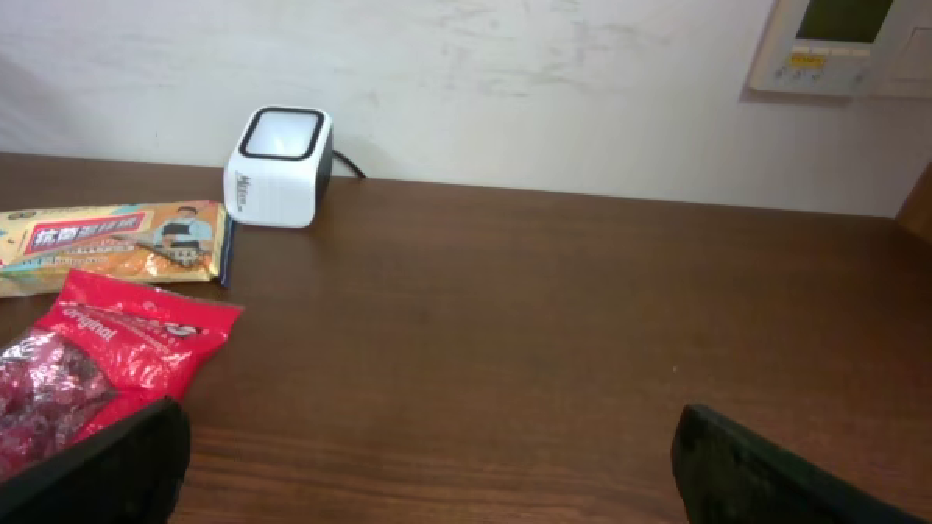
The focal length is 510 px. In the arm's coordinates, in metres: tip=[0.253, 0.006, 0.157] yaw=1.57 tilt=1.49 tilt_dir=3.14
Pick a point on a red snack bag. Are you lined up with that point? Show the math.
Red snack bag: pixel (109, 354)
Spot straight below the gripper: below the image
Gap right in the image ≈ -0.171 m
Gap up in the image ≈ 0.146 m
Image right, in the arm's axes = (cos(yaw), sin(yaw)) = (cos(1.57), sin(1.57)) = (0.001, 1.000)
Image up, in the arm's axes = (-sin(yaw), cos(yaw)) = (-1.000, 0.001)
Move = gap right × image right + gap up × image up = -0.171 × (0.001, 1.000) + 0.146 × (-1.000, 0.001) = (-0.146, -0.171) m
Goal = tip + move = (0.253, 0.006) + (-0.146, -0.171) = (0.107, -0.165) m
Length of the move = √((-0.146)² + (-0.171)²) = 0.225 m
Lined up (within 0.02 m)? 0.225 ≥ 0.02, so no
